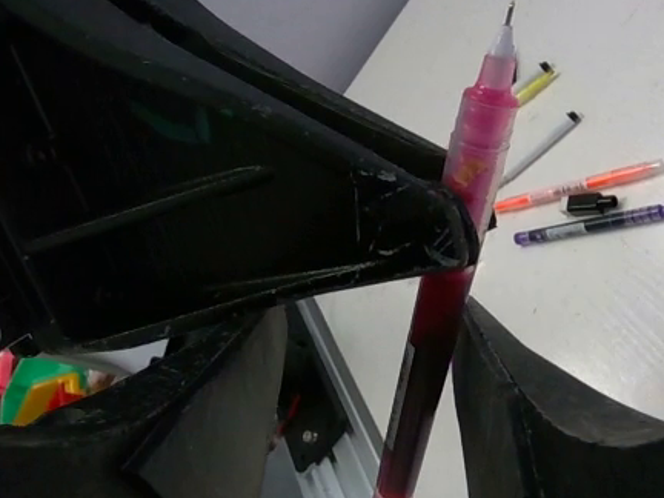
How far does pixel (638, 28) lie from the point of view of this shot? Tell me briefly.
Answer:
I'd say 16.7 inches.
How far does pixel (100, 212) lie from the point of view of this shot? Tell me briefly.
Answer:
I'd say 4.8 inches.
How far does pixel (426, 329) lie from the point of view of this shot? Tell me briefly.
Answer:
I'd say 4.7 inches.
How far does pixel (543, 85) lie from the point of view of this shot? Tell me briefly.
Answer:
I'd say 18.9 inches.
